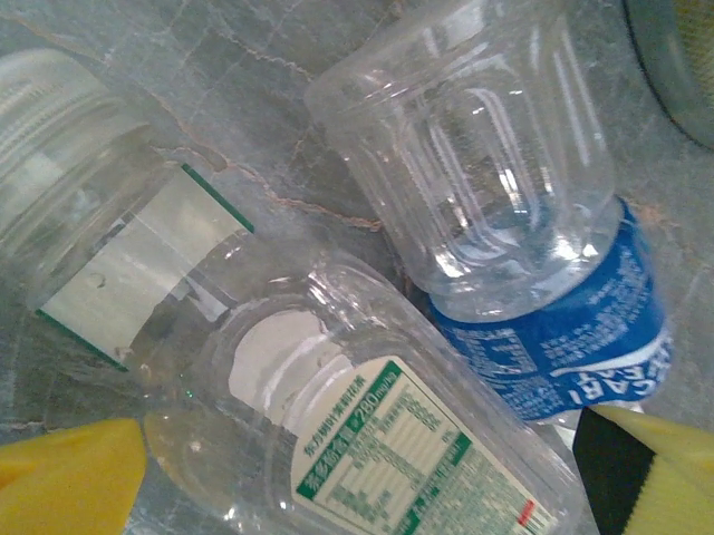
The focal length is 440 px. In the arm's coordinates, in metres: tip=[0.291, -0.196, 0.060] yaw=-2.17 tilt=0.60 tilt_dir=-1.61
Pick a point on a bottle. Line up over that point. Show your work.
Bottle: at (460, 117)
Where the gripper would land: (331, 408)
Error right in the picture ≈ 0.021 m
Error up in the picture ≈ 0.064 m
Picture right, in the arm's axes = (cos(yaw), sin(yaw)) = (cos(-2.17), sin(-2.17)) = (-0.564, -0.826)
Picture up, in the arm's axes = (-sin(yaw), cos(yaw)) = (0.826, -0.564)
Move = error right × picture right + error up × picture up = 0.021 × (-0.564, -0.826) + 0.064 × (0.826, -0.564) = (0.041, -0.053) m
New position = tip + move = (0.291, -0.196) + (0.041, -0.053) = (0.332, -0.249) m
Distance to move = √(0.041² + (-0.053)²) = 0.067 m
Lined up already (within 0.02 m)? 0.067 ≥ 0.02, so no
